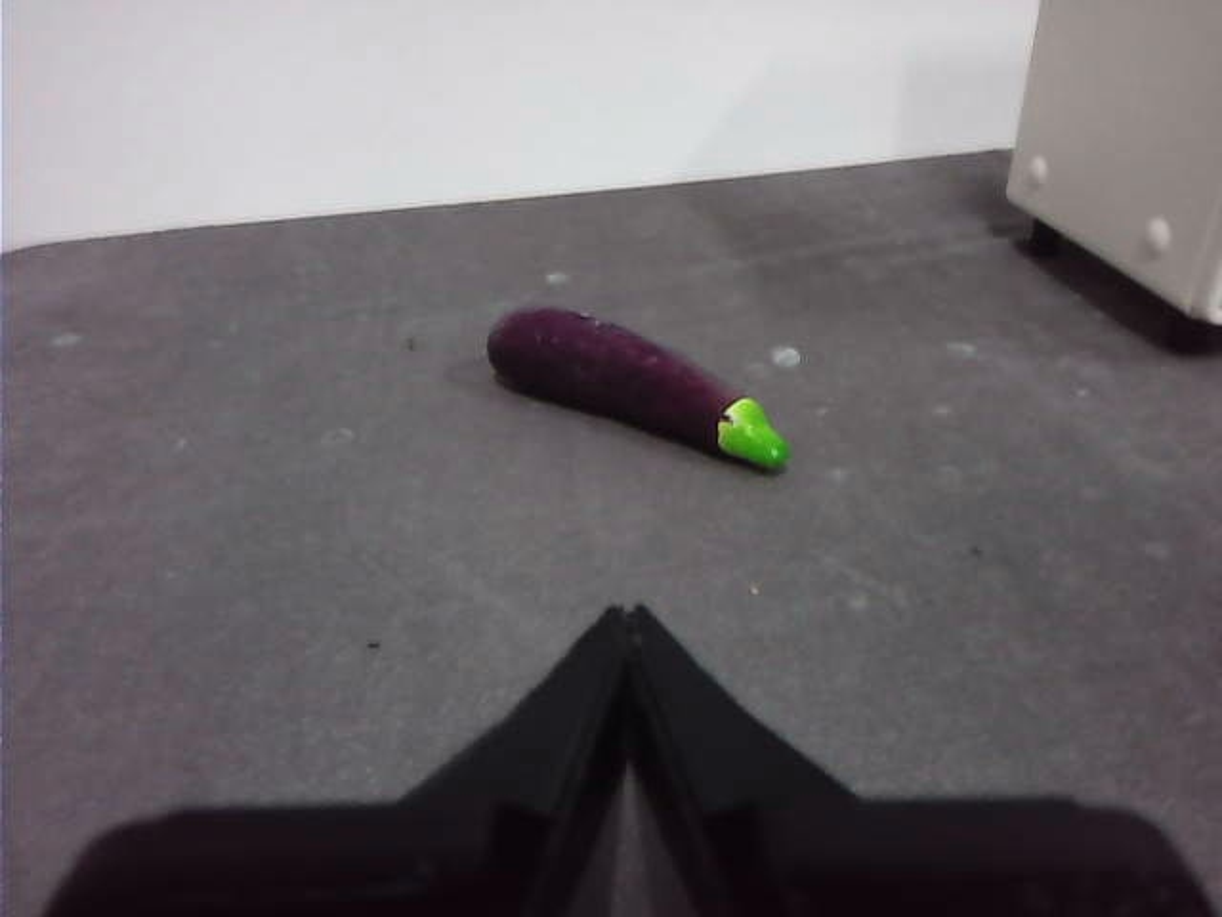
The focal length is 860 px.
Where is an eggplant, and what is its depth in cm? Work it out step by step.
Pixel: (558, 354)
Endpoints: (630, 422), (654, 344)
Size in the image = √((654 − 630)² + (422 − 344)²) = 82 px
Real size ≈ 3.7 cm
Depth = focal length × real size ÷ size in the image = 860 × 3.7 ÷ 82 = 38.8 cm
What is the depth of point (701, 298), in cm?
52.0
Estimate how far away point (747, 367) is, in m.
0.45
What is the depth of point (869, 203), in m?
0.65
